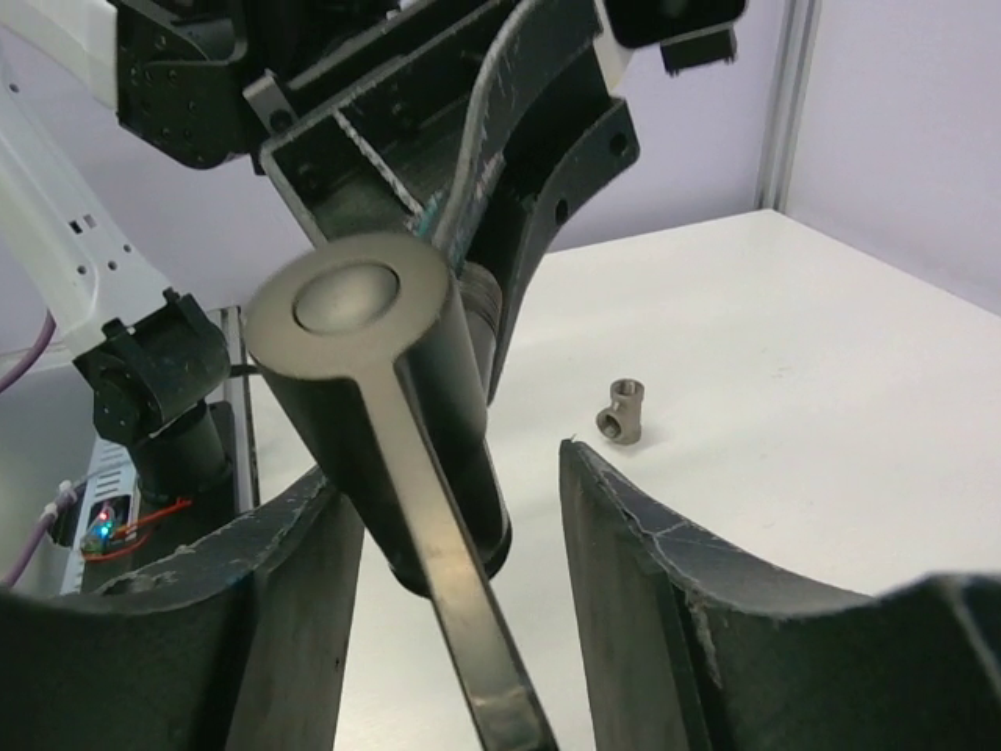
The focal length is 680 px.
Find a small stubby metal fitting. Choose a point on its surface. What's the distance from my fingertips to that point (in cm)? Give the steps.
Where the fingertips would meet: at (461, 454), depth ≈ 15.0 cm
Small stubby metal fitting: at (621, 415), depth ≈ 50.6 cm
Ahead = object depth - fingertip depth = 50.6 - 15.0 = 35.6 cm
Right of the fingertips ≈ 11.6 cm
Down from the fingertips ≈ 1.1 cm
Straight-line distance = √(ahead² + right² + down²) = √(35.6² + 11.6² + 1.1²) = 37.5 cm
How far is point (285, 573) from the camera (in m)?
0.08
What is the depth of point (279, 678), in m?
0.08
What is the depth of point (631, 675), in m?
0.09
